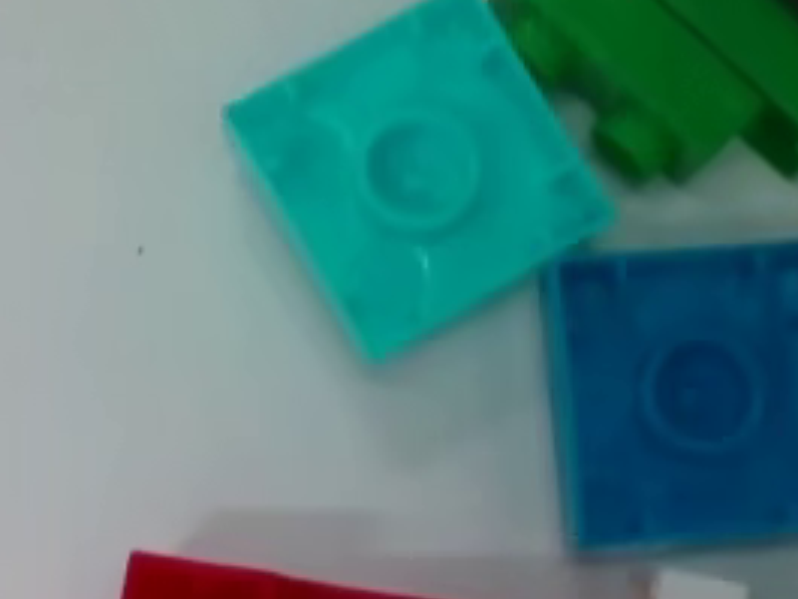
Could you tell me how far apart the green block at (676, 40) and the teal square plate at (414, 161) really are, in metres? Just the number.

0.032

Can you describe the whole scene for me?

Several colourful plastic pieces lie on a plain white surface, seen up close and slightly blurry. A teal square piece with a raised ring in its middle sits near the top centre, with a similar blue one to its lower right. Green pieces fill the top right corner, and a red piece and a small white one are partly visible along the bottom edge.

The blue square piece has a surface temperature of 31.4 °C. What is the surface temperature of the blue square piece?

The blue square piece has a surface temperature of 31.4 °C.

So how far away from us is the green block at (676, 40) in this picture, in metres? Just the number.

0.200

what is distance of the teal square plate at (414, 161) to the camera
Use metres. Just the number.

0.196

the teal square plate at (414, 161), width
Use metres. Just the number.

0.032

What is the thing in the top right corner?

Green plastic toy blocks

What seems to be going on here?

Colourful plastic pieces appear to be laid out on a white surface, perhaps to be picked up or sorted.

